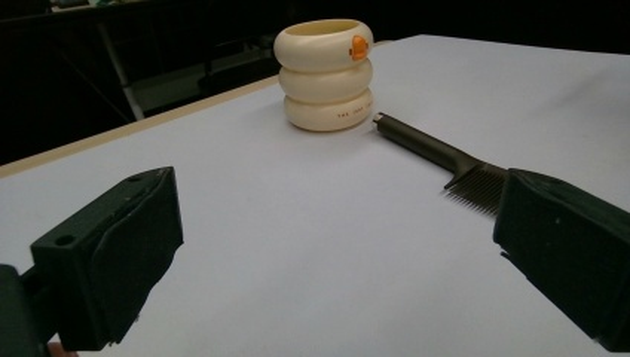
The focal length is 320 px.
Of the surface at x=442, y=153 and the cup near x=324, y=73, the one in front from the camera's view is the surface at x=442, y=153.
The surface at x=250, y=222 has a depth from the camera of 0.238 m.
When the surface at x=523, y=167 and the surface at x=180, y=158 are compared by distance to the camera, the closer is the surface at x=523, y=167.
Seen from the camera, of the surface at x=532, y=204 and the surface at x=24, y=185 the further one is the surface at x=24, y=185.
